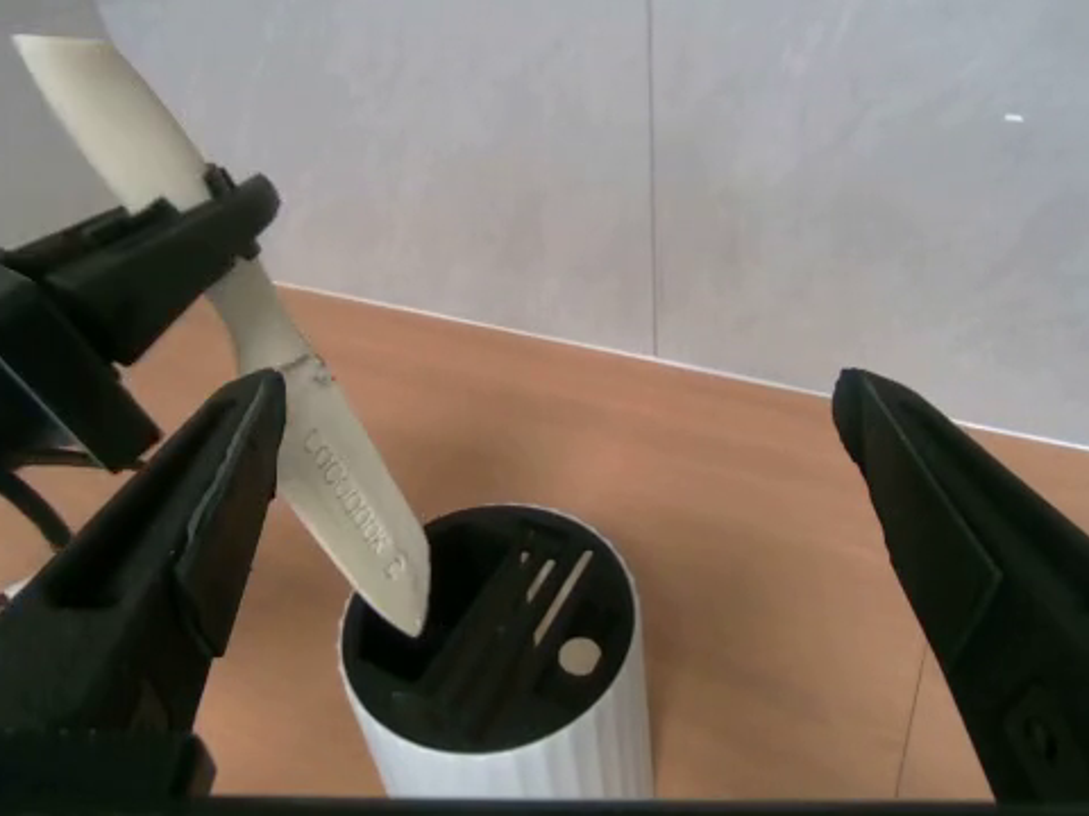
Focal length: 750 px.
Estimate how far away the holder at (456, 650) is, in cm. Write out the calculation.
Real size: about 14.6 cm
Edges: (339, 650), (643, 650)
Apparent size = 643 - 339 = 304 px
Distance from the camera = focal length * real size / apparent size = 750 * 14.6 / 304 = 36.0 cm
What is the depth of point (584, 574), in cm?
38.1
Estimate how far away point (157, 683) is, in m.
0.08
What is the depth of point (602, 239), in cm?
79.1
